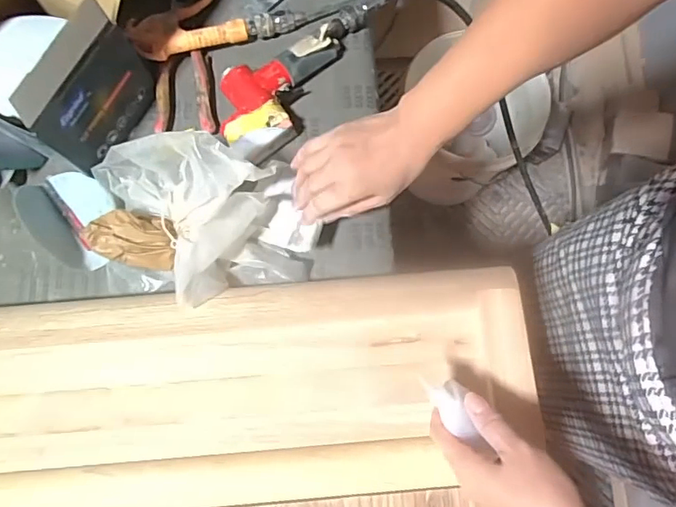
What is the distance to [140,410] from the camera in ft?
1.513

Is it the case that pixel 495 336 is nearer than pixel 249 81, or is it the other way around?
pixel 495 336

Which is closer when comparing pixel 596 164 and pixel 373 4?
pixel 373 4

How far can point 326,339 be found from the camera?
472 mm

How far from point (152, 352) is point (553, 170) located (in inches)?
49.57

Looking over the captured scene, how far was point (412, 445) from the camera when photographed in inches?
17.58

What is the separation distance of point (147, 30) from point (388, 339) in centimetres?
43.4

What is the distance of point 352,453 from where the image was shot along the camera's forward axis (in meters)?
0.446

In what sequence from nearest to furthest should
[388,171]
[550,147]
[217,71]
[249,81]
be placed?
[388,171] → [249,81] → [217,71] → [550,147]

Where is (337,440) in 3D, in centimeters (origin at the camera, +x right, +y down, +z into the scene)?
(-0.1, 17.3, 45.1)

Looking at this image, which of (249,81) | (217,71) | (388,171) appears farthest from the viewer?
(217,71)

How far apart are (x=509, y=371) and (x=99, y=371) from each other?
388 millimetres

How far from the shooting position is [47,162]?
55.1 cm

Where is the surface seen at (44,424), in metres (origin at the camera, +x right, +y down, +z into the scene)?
(-0.277, 0.162, 0.460)

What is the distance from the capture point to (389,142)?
1.370 ft

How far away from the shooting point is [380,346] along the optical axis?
47.2 centimetres

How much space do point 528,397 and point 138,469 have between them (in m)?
0.361

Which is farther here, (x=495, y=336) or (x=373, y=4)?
(x=373, y=4)

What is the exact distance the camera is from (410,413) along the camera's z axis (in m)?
0.456

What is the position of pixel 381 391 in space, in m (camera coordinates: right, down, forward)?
(0.041, 0.131, 0.463)

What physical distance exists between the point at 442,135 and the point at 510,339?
20.1cm

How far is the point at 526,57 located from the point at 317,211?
8.48 inches

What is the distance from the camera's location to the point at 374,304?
0.476 meters
